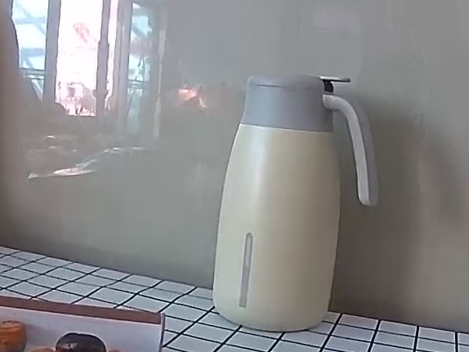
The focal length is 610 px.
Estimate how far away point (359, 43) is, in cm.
70.6
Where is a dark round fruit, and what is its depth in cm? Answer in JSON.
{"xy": [80, 349], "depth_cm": 51.1}
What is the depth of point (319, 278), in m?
0.657
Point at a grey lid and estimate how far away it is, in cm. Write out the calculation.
Position in the image: (289, 103)
Opposite edges: (245, 98), (324, 104)
Span in pixels = sqrt((324 - 245)**2 + (104 - 98)**2) = 79 px
Real span ~ 8.6 cm
Depth = focal length * real span / span in pixels = 610 * 8.6 / 79 = 66.4 cm
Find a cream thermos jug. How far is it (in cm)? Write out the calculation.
Position in the image: (275, 250)
Opposite edges: (277, 330), (319, 76)
Span in pixels = sqrt((319 - 277)**2 + (330 - 76)**2) = 257 px
Real span ~ 27.5 cm
Depth = focal length * real span / span in pixels = 610 * 27.5 / 257 = 65.3 cm
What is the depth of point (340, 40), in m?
0.715
